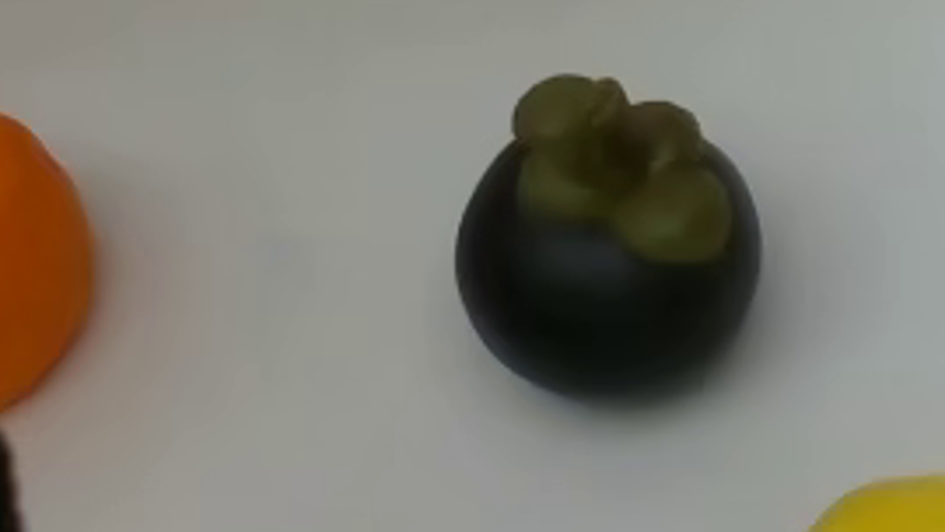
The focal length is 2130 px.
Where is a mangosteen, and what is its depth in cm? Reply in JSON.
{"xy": [607, 246], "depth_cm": 41.1}
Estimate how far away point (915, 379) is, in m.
0.439
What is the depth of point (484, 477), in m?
0.437
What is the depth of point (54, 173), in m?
0.471
